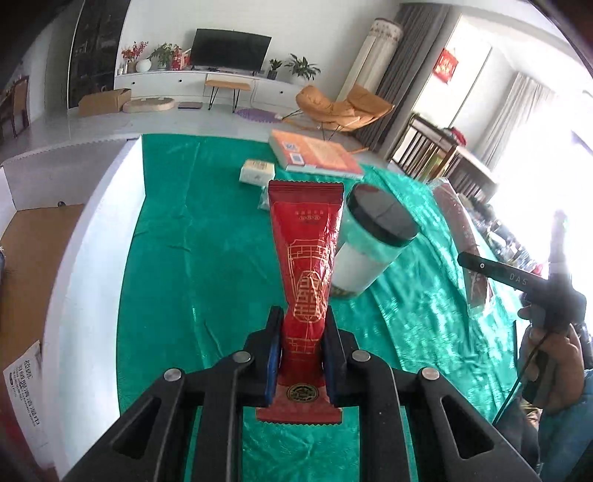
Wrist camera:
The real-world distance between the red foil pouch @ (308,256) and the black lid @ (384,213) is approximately 11.8 centimeters.
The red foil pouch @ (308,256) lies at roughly 10.4 centimeters from the camera.
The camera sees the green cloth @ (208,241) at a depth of 23.9 centimeters.
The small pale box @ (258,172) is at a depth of 31.2 centimeters.
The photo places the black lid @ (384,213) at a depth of 19.1 centimeters.
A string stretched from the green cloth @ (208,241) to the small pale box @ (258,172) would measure 13.3 centimeters.
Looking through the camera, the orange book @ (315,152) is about 45.4 centimeters away.
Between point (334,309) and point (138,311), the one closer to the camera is point (138,311).
